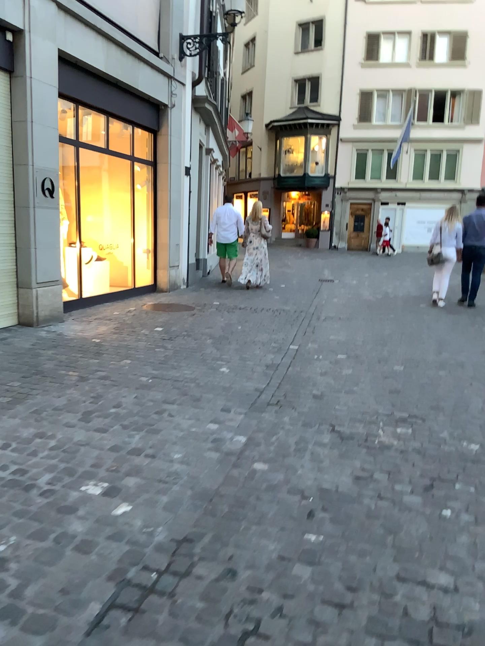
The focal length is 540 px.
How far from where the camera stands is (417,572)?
2.02 m

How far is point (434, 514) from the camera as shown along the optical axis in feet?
7.99

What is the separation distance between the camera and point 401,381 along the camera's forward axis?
173 inches

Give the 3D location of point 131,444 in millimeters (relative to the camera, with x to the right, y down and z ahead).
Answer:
(-644, 750, 3135)

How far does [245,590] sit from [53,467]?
4.41 feet

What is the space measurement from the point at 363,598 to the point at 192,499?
955 millimetres

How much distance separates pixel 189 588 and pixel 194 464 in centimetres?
100

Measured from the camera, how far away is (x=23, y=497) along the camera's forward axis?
8.21ft

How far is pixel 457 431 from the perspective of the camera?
3.40 m

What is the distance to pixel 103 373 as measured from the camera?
14.4ft

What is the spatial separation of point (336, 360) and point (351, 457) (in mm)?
2012

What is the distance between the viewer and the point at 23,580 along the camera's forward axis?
195cm

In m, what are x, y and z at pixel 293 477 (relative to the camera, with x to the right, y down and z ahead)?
(0.27, 0.84, 2.79)

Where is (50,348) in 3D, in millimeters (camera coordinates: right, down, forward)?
(-1762, 299, 4949)

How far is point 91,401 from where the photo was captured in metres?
3.77

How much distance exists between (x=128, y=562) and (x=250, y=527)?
54 centimetres

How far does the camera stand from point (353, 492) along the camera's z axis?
263cm
